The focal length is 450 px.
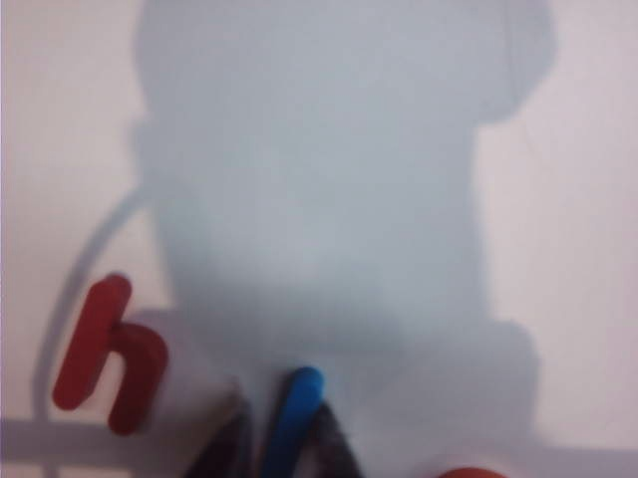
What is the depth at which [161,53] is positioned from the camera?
3.53 inches

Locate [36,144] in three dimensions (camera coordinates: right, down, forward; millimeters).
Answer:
(-60, -19, 95)

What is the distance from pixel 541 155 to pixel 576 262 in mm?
22

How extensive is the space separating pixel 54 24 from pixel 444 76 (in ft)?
0.254

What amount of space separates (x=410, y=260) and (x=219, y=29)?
59 mm

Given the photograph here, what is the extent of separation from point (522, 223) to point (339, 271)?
37 millimetres

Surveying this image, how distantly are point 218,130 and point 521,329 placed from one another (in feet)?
0.241

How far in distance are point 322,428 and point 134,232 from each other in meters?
0.055

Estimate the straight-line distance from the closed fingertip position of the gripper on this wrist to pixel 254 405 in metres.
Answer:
0.008

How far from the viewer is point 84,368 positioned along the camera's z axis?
9.7 cm

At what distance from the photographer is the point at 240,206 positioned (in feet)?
0.306

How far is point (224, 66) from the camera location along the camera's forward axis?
8.9 centimetres

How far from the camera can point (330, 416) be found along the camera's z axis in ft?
0.296

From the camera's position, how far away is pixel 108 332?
3.78 inches

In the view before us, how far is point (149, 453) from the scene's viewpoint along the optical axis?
104mm

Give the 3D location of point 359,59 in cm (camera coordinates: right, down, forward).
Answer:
(0.7, -3.4, 8.7)

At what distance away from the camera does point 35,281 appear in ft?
0.326

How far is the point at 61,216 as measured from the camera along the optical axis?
0.317 ft

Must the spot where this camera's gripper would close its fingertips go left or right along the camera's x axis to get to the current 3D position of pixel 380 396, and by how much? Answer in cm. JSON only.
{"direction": "right", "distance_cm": 2.1}

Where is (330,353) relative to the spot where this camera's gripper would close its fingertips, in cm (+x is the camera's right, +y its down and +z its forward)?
(1.0, -1.3, 0.1)

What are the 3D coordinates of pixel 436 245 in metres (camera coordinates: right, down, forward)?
(0.022, 0.002, 0.091)
